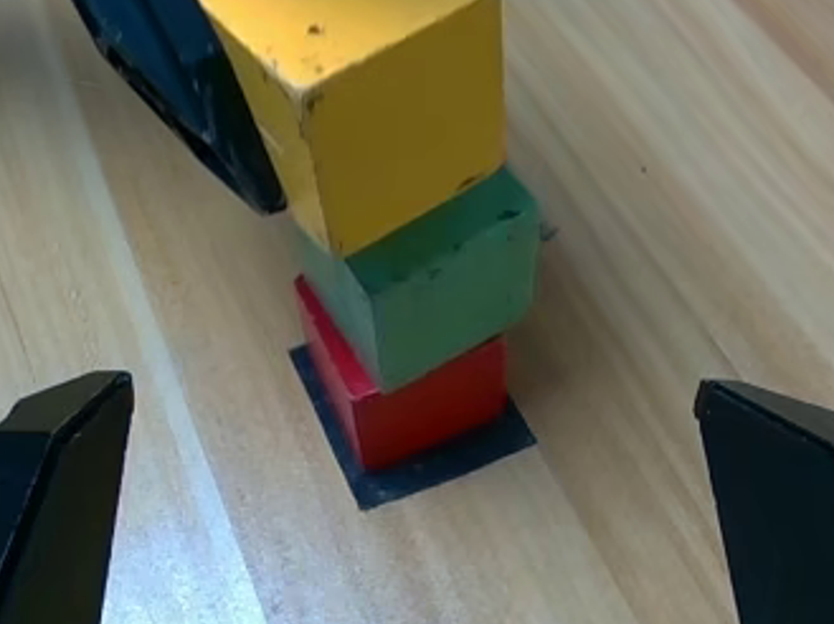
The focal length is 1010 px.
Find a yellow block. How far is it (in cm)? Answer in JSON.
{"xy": [358, 31], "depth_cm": 15.6}
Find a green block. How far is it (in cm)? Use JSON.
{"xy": [449, 280], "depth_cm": 20.3}
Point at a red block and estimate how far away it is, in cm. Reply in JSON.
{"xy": [399, 424], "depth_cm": 24.4}
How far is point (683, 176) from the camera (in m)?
0.300
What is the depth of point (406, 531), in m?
0.250
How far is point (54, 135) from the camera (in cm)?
33.7
